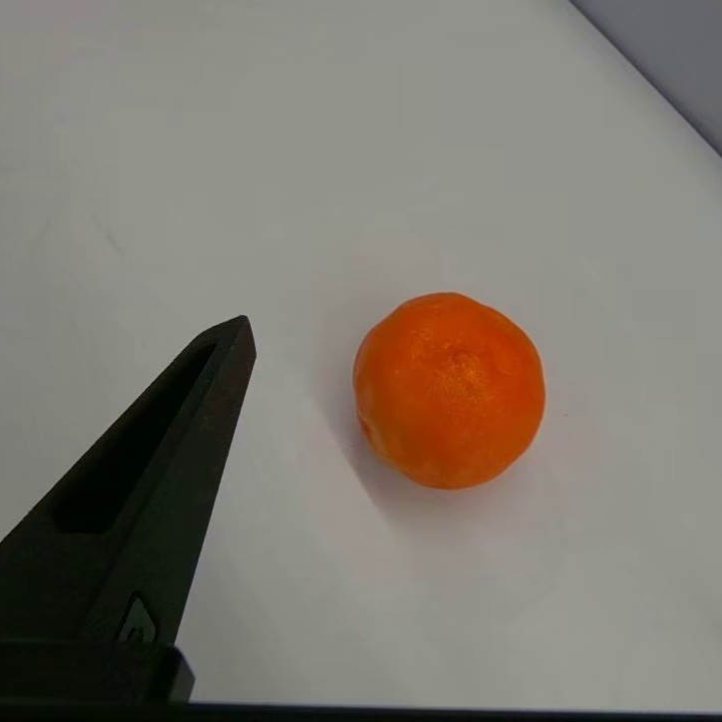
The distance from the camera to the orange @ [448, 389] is 23.5 cm.
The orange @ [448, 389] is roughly 7.5 cm across.
